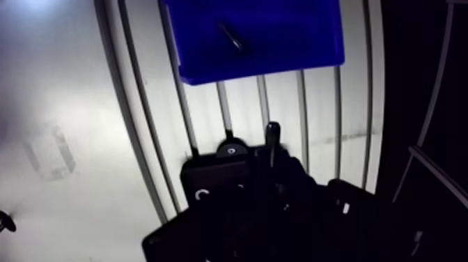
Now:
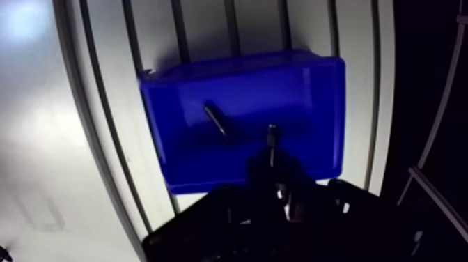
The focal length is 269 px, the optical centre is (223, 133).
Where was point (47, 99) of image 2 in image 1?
[70, 28]
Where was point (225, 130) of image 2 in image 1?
[237, 42]
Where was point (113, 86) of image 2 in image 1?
[135, 12]
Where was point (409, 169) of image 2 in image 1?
[409, 148]
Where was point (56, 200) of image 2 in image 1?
[67, 137]
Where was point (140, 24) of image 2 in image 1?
out of view
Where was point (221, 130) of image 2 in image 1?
[234, 42]
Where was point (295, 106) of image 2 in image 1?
[296, 21]
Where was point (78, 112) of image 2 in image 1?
[100, 36]
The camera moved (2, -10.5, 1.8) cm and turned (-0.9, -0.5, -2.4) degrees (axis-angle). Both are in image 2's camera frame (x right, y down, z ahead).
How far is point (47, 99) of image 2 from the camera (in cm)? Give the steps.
Same point in image 1: (70, 28)
Lens distortion: too large to triangulate
Estimated depth ≈ 26.0 cm
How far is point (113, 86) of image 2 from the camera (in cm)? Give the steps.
Same point in image 1: (135, 12)
Lens distortion: too large to triangulate
Estimated depth ≈ 26.6 cm
